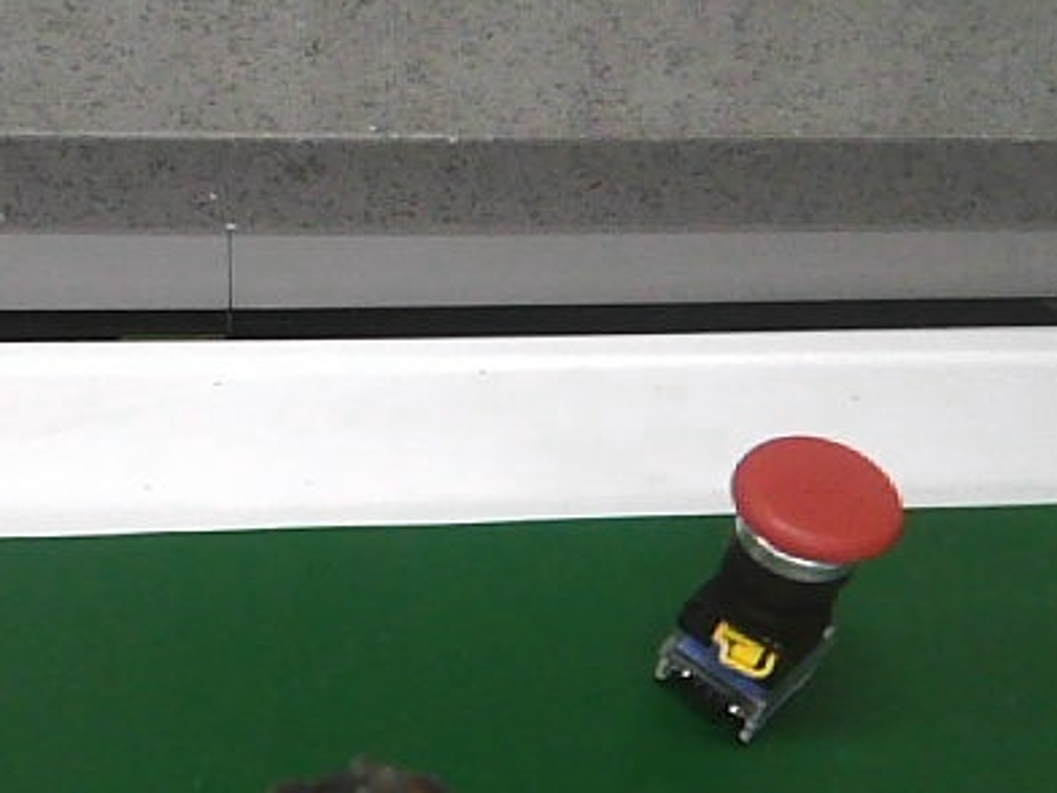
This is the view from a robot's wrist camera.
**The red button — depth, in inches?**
Approximately 12 inches.

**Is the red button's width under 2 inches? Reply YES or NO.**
YES

